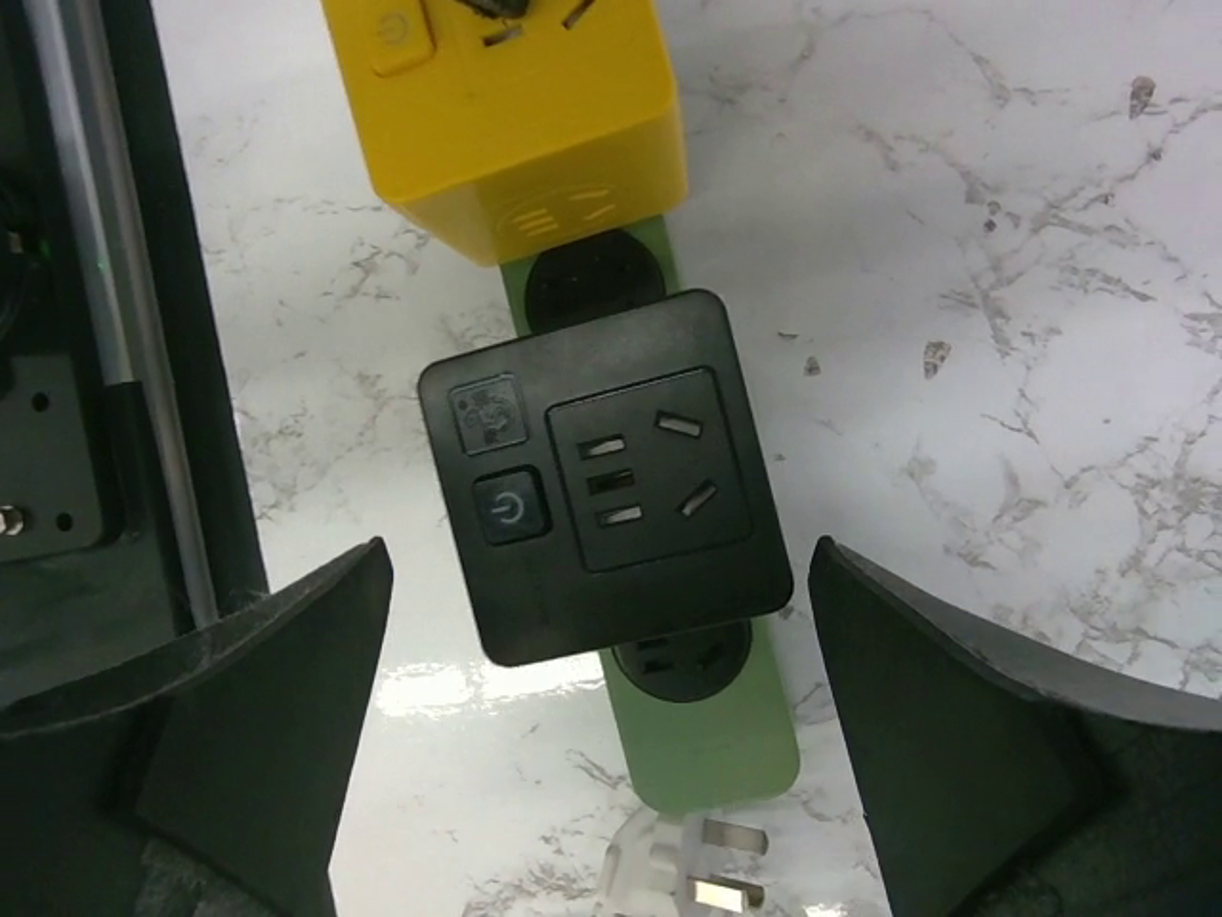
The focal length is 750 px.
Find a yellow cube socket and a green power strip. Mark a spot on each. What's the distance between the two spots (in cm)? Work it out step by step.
Yellow cube socket: pixel (520, 138), depth: about 13.6 cm
Green power strip: pixel (715, 753), depth: about 19.7 cm
Gap across the image: about 14.3 cm
Depth gap = 19.7 - 13.6 = 6.1 cm
Straight-line distance = sqrt(gap across the image^2 + depth gap^2) = sqrt(14.3^2 + 6.1^2) = 15.5 cm
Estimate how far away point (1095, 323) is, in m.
0.201
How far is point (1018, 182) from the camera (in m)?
0.202
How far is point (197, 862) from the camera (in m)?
0.080
